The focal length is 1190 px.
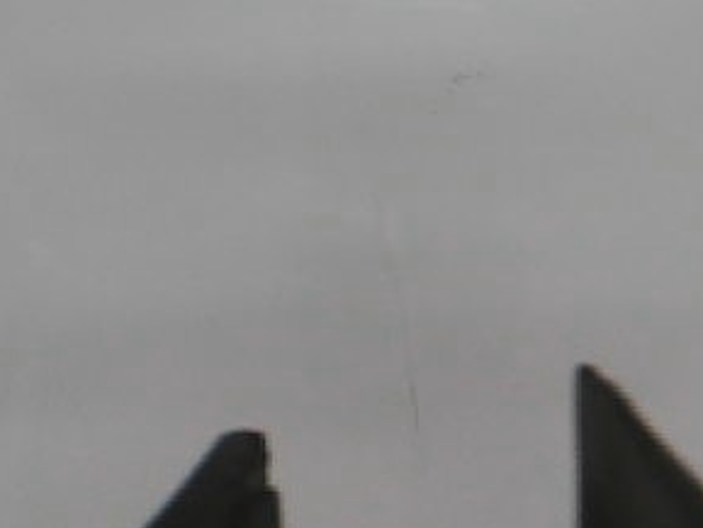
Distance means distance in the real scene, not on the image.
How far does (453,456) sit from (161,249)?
0.336 ft

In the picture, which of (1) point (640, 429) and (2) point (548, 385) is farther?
(2) point (548, 385)

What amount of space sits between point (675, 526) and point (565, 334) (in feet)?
0.816

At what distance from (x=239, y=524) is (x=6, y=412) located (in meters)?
0.279

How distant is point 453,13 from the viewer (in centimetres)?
32.7

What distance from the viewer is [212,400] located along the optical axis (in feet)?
1.156

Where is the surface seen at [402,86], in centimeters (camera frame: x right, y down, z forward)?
(1.4, -4.9, 33.1)

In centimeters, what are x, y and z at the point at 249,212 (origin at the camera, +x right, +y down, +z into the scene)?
(-2.9, -1.5, 34.1)

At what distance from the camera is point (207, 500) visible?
0.323 ft

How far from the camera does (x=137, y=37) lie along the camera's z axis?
33.6cm

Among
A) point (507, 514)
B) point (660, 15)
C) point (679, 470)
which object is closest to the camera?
point (679, 470)

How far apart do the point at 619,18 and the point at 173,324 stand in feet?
0.502

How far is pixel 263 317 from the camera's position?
0.346 meters

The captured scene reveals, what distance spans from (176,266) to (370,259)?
56 mm

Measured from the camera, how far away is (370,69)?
1.085 ft

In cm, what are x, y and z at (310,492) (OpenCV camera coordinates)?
(-1.2, 6.6, 35.6)

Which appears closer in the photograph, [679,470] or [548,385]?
[679,470]

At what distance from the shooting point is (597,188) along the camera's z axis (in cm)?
33.0

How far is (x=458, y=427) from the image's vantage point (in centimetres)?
34.5

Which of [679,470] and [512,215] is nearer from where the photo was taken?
[679,470]

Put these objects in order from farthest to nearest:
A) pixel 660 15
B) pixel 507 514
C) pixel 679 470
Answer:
pixel 507 514 → pixel 660 15 → pixel 679 470

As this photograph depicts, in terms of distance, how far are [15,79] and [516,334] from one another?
6.25 inches

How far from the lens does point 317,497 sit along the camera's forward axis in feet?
1.168
